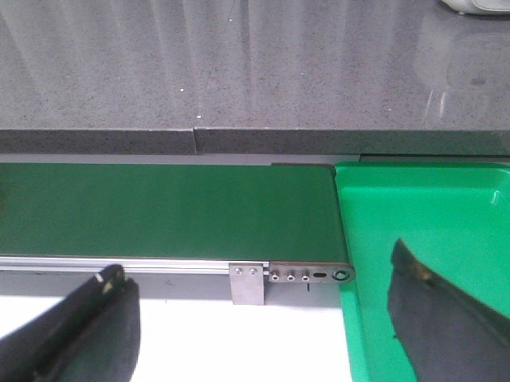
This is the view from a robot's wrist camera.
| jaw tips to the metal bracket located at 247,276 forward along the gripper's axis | 23.1 centimeters |
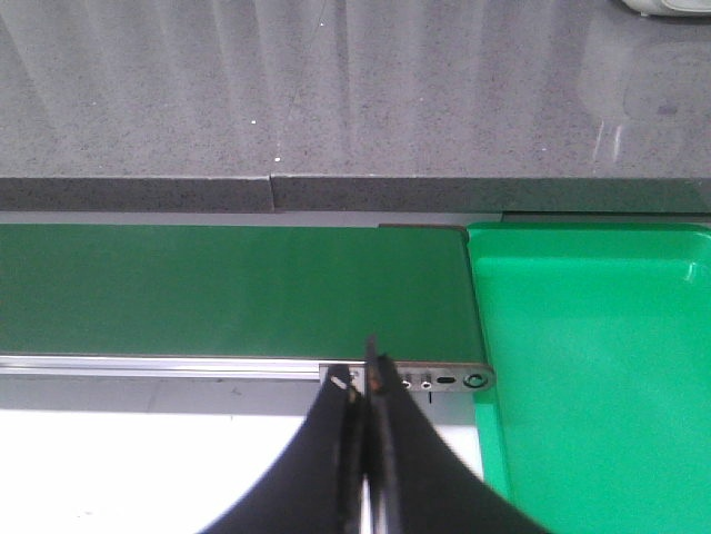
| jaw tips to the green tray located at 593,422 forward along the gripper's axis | 24.4 centimeters |
